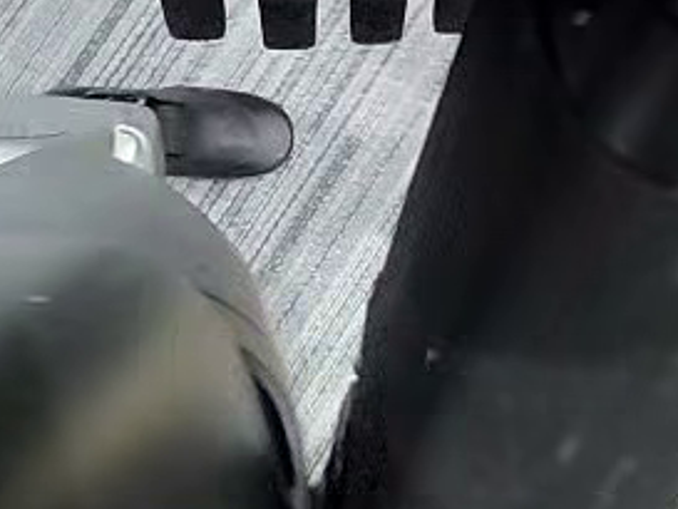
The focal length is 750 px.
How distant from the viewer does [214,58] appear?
0.586 m

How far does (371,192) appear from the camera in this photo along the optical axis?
61.4 cm

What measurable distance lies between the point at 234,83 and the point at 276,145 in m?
0.061

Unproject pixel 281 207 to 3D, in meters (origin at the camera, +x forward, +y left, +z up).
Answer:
(0.606, 0.046, 0.039)

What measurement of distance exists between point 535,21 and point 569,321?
0.072 ft

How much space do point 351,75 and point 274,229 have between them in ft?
0.460

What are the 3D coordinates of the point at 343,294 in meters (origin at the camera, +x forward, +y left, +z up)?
(0.620, -0.004, -0.031)

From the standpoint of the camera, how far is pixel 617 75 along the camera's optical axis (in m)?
0.045

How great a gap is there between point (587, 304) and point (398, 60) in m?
0.575

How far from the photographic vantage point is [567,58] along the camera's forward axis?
0.046 metres

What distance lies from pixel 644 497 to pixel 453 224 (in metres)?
0.031

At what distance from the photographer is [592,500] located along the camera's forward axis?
0.224ft

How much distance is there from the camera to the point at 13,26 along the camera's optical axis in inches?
22.24

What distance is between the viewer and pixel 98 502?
8.6cm

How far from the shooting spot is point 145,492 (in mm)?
95

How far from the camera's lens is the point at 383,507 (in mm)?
79

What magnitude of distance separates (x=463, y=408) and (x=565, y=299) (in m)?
0.015

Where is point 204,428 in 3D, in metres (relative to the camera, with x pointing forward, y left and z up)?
(0.109, 0.019, -0.024)
